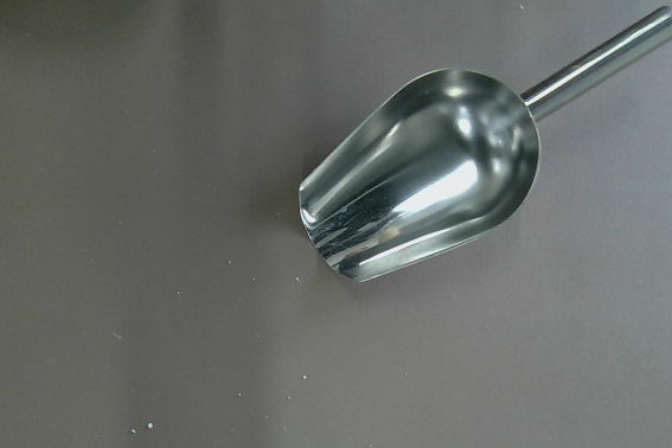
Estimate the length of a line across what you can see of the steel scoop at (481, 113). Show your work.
True size ~ 8.1 cm
Endpoints: (446, 68), (534, 179)
Size in the image = sqrt((534 - 446)**2 + (179 - 68)**2) = 142 px
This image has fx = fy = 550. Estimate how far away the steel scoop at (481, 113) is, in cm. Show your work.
Depth = focal length * true size / size in the image = 550 * 8.1 / 142 = 31.4 cm
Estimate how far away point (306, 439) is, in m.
0.352
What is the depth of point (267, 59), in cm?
34.4
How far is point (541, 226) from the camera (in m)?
0.354
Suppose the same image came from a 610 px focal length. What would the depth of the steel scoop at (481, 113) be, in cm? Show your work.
Depth = focal length * true size / size in the image = 610 * 8.1 / 142 = 34.8 cm
